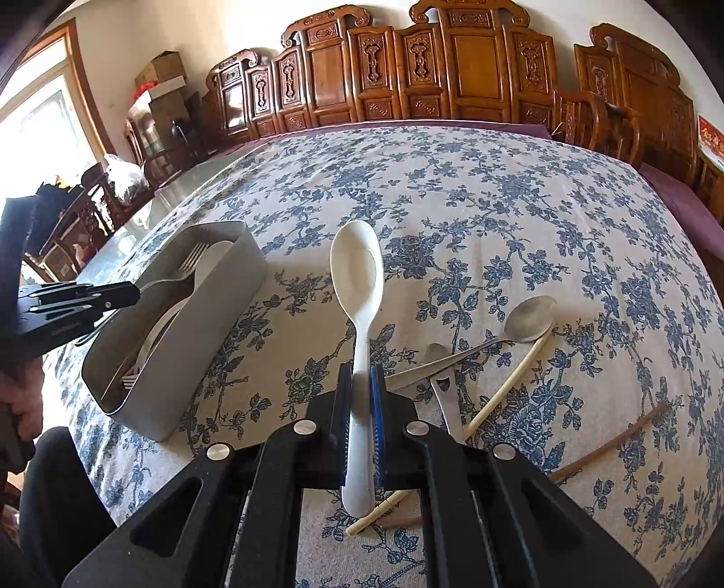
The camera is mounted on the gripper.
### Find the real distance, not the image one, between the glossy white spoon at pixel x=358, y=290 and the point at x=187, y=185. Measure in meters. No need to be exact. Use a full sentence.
distance from the glossy white spoon at pixel x=358, y=290 to the point at x=187, y=185 is roughly 0.78 m

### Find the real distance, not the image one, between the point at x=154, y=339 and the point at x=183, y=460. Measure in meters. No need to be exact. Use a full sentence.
distance from the point at x=154, y=339 to the point at x=183, y=460 is roughly 0.12 m

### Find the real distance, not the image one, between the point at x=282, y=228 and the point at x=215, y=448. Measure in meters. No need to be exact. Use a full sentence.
distance from the point at x=282, y=228 to the point at x=215, y=448 is roughly 0.29 m

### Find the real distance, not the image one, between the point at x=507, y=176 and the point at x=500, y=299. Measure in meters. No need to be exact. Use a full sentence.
distance from the point at x=507, y=176 to the point at x=500, y=299 is roughly 0.24 m

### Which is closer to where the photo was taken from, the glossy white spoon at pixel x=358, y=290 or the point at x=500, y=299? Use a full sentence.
Of the glossy white spoon at pixel x=358, y=290 and the point at x=500, y=299, the shallower in depth is the glossy white spoon at pixel x=358, y=290.

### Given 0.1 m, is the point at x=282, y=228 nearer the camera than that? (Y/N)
N

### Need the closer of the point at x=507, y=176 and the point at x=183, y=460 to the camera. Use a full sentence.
In the depth comparison of the point at x=507, y=176 and the point at x=183, y=460, the closer one is the point at x=183, y=460.

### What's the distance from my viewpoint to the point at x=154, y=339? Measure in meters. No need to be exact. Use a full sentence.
The scene depth at the point at x=154, y=339 is 0.21 m.

